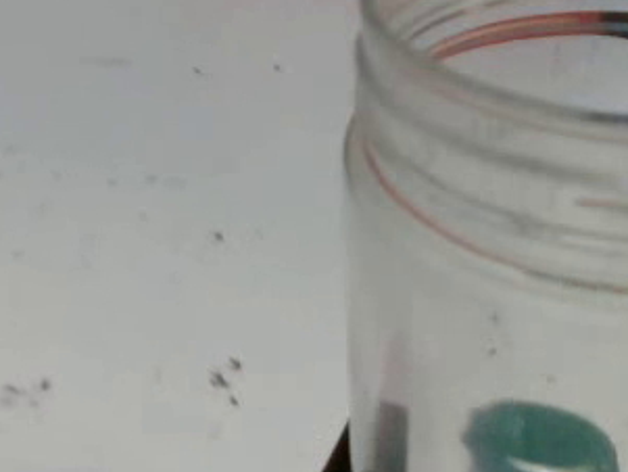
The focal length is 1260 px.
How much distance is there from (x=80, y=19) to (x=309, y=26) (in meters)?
0.13

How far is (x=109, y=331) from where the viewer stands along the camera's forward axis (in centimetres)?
47.9

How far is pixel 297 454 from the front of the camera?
0.43 meters

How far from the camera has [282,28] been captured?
2.308 ft

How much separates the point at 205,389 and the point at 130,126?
0.633 feet

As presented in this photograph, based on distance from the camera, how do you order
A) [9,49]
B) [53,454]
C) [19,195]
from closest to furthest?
1. [53,454]
2. [19,195]
3. [9,49]

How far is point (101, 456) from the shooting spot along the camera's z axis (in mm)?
425

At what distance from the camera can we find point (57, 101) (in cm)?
62.4

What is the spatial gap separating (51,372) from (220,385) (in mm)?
62

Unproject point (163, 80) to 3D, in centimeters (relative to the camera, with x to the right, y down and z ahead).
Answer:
(-7.7, -8.0, 64.7)

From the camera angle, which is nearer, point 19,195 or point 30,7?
point 19,195

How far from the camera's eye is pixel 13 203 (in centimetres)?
54.7

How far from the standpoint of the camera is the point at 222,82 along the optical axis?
2.126 feet

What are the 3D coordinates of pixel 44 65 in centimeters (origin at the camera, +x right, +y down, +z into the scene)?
(-13.9, -8.8, 65.4)

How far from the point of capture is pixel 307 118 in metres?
0.62

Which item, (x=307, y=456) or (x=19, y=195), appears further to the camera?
(x=19, y=195)

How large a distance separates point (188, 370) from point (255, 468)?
0.06 meters

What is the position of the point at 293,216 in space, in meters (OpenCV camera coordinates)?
(-0.009, -0.009, 0.550)

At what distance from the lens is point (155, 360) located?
0.47 meters

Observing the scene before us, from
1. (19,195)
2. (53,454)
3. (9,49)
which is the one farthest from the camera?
(9,49)

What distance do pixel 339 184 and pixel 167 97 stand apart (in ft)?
0.37

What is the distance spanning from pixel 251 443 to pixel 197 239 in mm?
125
